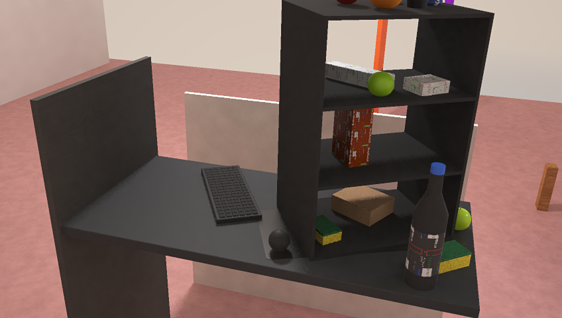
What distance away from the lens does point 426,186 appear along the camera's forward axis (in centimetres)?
147.8

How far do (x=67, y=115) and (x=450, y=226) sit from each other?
1069 millimetres

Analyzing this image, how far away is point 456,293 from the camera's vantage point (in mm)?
1180

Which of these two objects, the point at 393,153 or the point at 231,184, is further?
the point at 231,184

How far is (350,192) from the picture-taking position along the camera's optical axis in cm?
150.6

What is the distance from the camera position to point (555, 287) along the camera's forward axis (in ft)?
8.09

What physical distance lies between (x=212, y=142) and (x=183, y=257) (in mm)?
851

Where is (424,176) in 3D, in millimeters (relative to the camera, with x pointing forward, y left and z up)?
(1281, -358, -44)

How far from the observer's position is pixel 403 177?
4.145 ft

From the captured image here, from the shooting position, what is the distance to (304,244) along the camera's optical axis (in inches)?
51.60

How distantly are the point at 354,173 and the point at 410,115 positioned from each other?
0.36m

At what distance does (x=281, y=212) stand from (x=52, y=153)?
63.9 cm

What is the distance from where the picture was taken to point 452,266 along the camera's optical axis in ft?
4.11

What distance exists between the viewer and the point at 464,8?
1.24m

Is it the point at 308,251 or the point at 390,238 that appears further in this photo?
the point at 390,238

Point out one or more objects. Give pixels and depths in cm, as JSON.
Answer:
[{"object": "ball", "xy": [279, 240], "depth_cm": 128.5}, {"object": "sponge", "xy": [327, 230], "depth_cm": 133.6}, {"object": "box", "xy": [352, 136], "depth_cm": 127.6}]

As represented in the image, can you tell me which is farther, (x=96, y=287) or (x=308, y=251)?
(x=96, y=287)

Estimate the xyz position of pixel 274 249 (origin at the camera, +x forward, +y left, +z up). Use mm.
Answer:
(1299, 16, -229)
